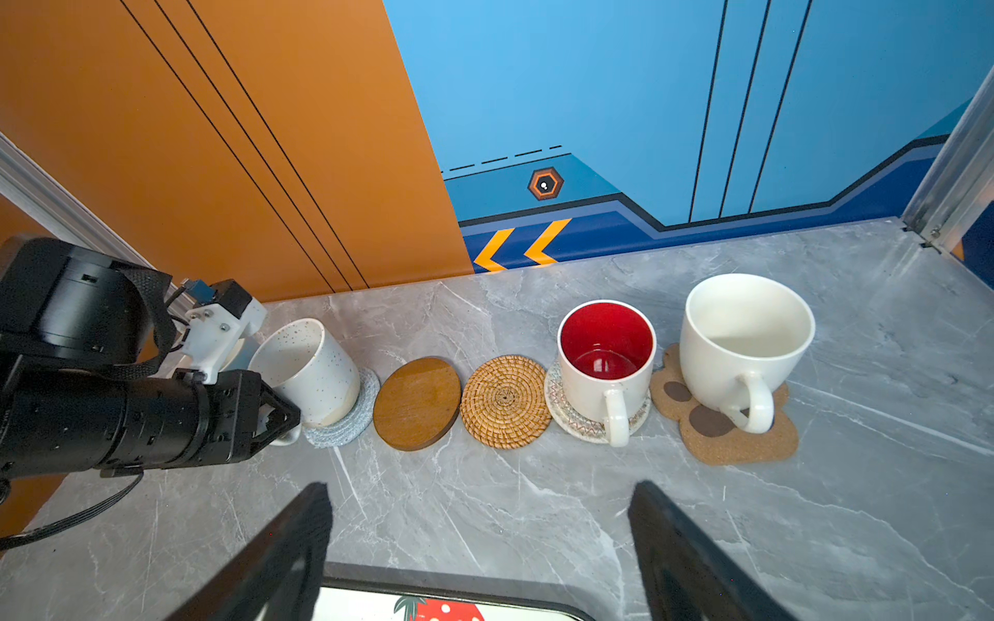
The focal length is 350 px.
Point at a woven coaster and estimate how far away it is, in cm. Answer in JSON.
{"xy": [505, 412], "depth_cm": 38.1}
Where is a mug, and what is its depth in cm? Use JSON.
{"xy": [747, 333], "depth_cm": 31.1}
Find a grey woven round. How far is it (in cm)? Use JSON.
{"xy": [329, 436], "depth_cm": 41.8}
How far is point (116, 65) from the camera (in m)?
0.416
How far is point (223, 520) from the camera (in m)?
0.389
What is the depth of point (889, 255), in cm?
39.4
